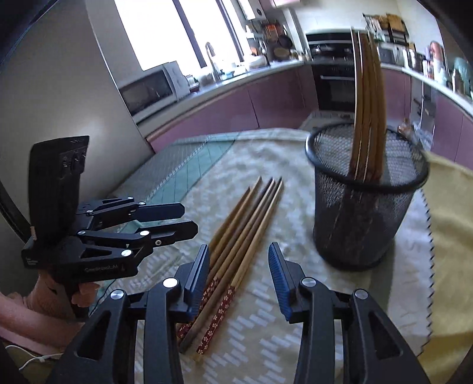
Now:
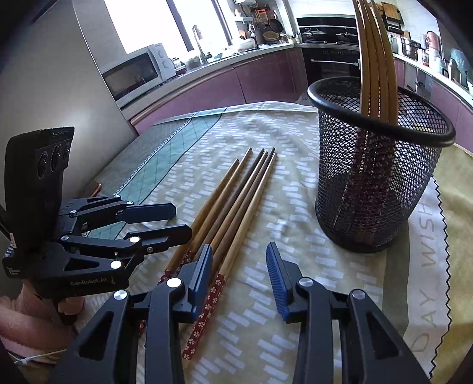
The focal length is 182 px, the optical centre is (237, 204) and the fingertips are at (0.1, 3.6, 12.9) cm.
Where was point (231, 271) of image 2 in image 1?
[241, 284]
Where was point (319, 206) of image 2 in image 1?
[315, 231]
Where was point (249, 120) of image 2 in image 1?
[260, 148]
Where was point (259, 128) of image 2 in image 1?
[268, 157]
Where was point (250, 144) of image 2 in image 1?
[260, 173]
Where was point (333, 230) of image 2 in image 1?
[326, 251]
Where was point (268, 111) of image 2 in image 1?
[277, 140]
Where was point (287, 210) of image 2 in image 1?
[289, 234]
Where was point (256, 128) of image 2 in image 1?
[266, 156]
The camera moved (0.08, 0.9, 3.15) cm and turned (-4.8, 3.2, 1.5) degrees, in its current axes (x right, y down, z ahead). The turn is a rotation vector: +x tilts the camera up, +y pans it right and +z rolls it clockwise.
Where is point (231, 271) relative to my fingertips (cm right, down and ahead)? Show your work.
Same point in image 1: (241, 284)
Lens distortion: small
Corrected for the turn = (241, 284) rotated by (4.8, -3.2, -1.5) degrees = (233, 266)
Disparity in y = 266 - 271 = -5 px, too small to triangulate
Estimated depth ≈ 12.9 cm
Right of the camera ≈ -0.5 cm
Down from the camera ≈ 5.0 cm
Offset = (right, down, depth) - fingertips = (-0.5, 5.0, 12.9) - (0.1, 3.6, 12.9) = (-0.6, 1.4, 0.0) cm
Between the fingers? maybe
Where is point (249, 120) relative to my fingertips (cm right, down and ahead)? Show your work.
Same point in image 1: (260, 148)
Lens distortion: too large to triangulate
Estimated depth ≈ 27.1 cm
Right of the camera ≈ 1.9 cm
Down from the camera ≈ -13.5 cm
Offset = (right, down, depth) - fingertips = (1.9, -13.5, 27.1) - (0.1, 3.6, 12.9) = (1.8, -17.1, 14.2) cm
Between the fingers? no
